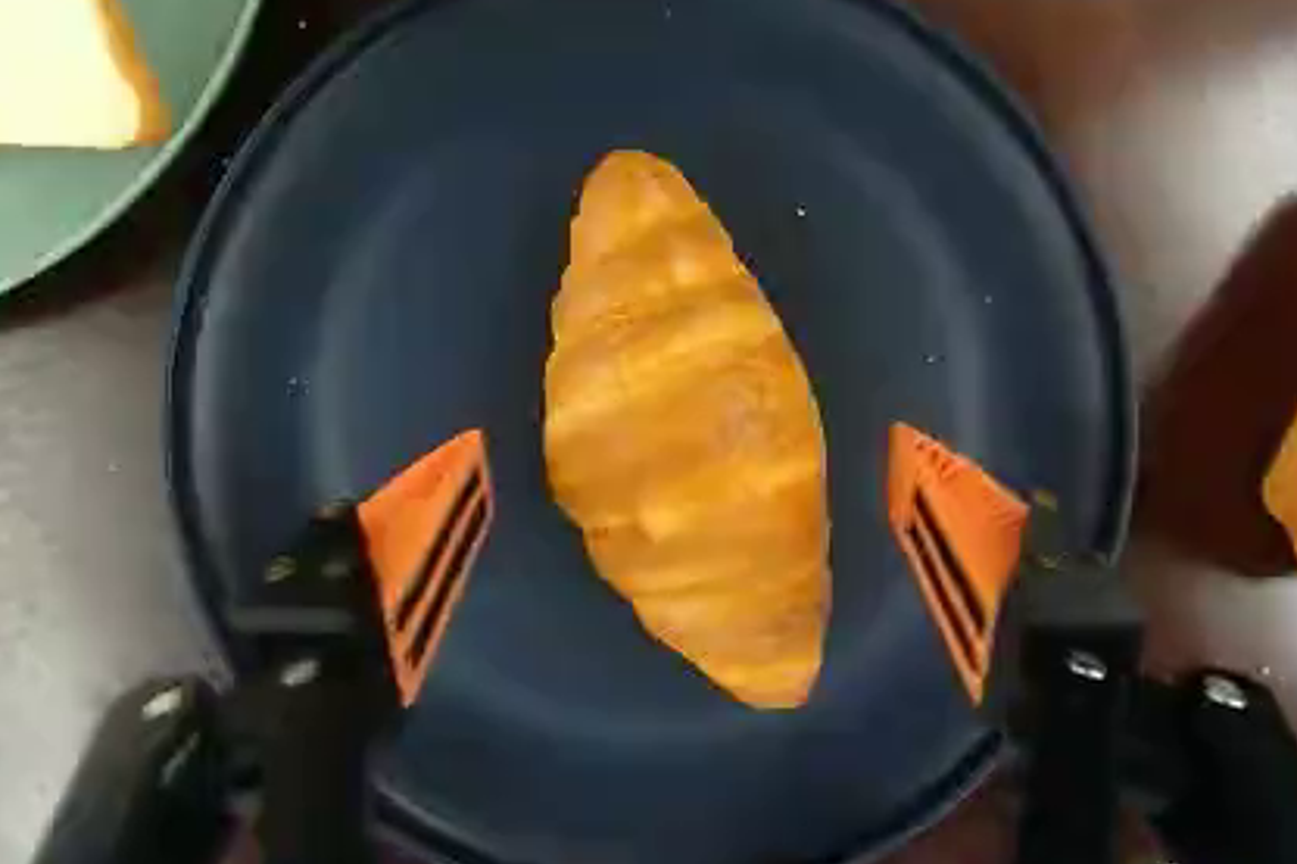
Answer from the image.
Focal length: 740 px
Looking through the camera, how would the black plate at (378, 257) have to move, left/right, up/down and forward/back, to end up at the croissant at (681, 410)? Measure in centimeters.
Right: 8.6 centimetres, then down: 3.9 centimetres, then back: 4.3 centimetres.

Is the croissant too wide to fit between gripper fingers that open to 20 centimetres?
No.

